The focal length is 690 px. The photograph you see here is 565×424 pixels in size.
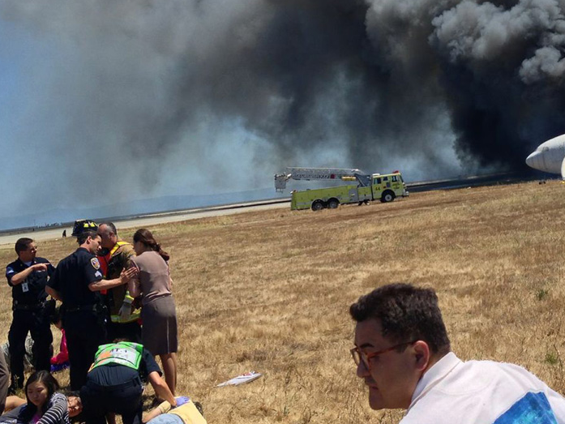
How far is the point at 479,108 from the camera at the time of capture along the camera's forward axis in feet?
232

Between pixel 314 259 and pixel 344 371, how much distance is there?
11.5m

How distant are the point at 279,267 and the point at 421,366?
1633 cm

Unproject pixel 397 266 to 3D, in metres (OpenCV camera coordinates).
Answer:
(2.62, 1.23, 15.73)

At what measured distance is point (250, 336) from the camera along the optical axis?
425 inches

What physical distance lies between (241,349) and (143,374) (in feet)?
10.3

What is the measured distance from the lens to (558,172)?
51.1 m

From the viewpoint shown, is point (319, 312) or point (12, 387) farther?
point (319, 312)

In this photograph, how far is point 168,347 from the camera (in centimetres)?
788

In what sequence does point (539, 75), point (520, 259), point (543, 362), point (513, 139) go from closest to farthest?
point (543, 362) < point (520, 259) < point (539, 75) < point (513, 139)

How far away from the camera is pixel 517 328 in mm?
8546

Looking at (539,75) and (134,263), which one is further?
(539,75)

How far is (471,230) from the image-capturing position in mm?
20897

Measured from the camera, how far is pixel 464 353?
25.2 feet

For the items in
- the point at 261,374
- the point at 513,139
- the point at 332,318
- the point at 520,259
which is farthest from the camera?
the point at 513,139

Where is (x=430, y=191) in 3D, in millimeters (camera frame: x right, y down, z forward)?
(12668, -1718, 58522)

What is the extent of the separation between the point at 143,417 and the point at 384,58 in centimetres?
6773

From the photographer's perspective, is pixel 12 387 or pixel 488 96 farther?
pixel 488 96

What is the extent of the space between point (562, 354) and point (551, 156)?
47.0m

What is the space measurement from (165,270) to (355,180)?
142ft

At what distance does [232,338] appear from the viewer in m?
10.9

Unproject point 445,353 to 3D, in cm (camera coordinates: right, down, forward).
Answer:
(56, 48, 237)

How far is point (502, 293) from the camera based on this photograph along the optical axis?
1079cm
